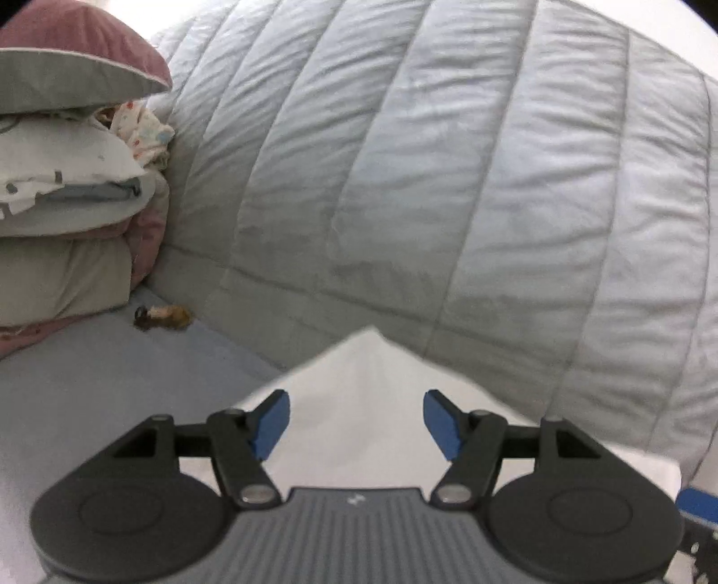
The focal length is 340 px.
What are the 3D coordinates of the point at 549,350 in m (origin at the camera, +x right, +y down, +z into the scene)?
(0.191, 0.034, 0.292)

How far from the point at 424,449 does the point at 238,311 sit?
30.0 cm

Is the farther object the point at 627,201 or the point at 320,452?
the point at 627,201

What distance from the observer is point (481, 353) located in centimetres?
31.9

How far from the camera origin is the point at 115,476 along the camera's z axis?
5.6 cm

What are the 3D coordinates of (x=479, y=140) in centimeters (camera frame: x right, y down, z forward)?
(12.9, -18.4, 30.1)

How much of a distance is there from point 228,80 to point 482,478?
59.6 centimetres

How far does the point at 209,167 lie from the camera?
0.43 metres

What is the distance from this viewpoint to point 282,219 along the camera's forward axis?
15.30 inches

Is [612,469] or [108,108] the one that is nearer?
[612,469]

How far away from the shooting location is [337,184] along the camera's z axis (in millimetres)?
359

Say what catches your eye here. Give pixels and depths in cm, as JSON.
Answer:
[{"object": "grey quilt", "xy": [449, 180], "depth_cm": 31.3}]

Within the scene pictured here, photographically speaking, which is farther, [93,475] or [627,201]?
[627,201]

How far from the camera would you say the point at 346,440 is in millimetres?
192

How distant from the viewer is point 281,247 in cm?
39.4

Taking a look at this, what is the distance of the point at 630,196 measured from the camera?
0.24m

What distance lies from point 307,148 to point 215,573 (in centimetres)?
41.3

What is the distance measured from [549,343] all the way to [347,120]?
0.33 metres
